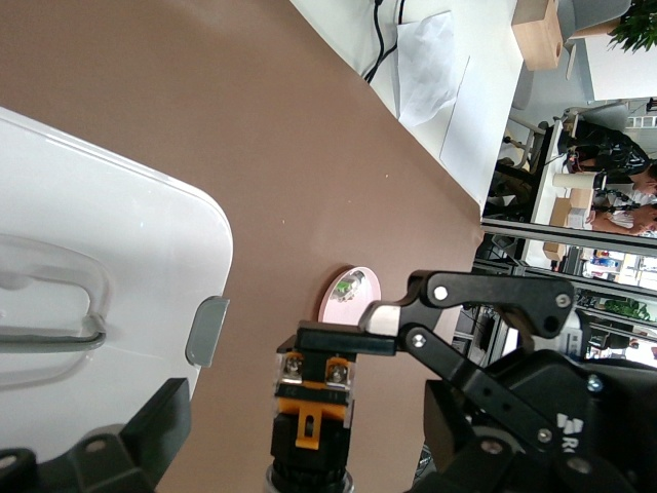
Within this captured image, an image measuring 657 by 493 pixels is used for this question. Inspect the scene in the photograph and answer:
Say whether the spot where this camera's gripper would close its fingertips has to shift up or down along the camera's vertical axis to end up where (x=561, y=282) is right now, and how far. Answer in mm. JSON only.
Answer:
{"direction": "up", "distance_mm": 49}

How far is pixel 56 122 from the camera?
0.373 meters

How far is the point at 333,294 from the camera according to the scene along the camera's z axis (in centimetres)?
72.4

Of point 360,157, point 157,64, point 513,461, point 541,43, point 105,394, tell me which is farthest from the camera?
point 541,43

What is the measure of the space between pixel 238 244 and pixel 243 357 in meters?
0.177

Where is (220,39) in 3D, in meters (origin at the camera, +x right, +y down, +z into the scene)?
(-0.136, -0.257, 0.481)

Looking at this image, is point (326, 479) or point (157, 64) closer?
point (326, 479)

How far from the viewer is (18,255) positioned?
245 mm

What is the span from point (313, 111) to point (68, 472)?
0.594 meters

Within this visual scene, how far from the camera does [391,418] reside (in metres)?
1.039

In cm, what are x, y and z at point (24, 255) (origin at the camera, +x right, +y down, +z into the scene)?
(-19.3, 0.3, 24.7)

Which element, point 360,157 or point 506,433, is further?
point 360,157

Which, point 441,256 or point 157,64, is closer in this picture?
point 157,64

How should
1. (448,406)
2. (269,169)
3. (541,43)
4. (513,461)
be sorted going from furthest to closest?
(541,43), (269,169), (448,406), (513,461)

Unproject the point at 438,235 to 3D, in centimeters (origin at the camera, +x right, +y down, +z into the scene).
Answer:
(28.2, -4.0, 104.9)

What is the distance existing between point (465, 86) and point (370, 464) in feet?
3.273

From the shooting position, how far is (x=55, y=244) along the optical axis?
259 mm

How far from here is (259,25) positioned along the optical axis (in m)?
0.519

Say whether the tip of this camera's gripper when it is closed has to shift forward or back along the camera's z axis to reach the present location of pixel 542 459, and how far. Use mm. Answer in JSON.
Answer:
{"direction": "back", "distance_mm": 58}

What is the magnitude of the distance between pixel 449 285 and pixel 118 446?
0.403 ft

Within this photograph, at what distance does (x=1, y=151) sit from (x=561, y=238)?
48.06 inches

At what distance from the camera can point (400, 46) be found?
30.50 inches

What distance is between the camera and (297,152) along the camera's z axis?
614mm

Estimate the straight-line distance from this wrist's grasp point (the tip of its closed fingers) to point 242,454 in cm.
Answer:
56.0

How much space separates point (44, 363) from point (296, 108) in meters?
0.461

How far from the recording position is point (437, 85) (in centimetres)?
90.3

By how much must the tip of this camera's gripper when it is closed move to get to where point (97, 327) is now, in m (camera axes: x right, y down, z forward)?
(-0.155, -0.009, 0.114)
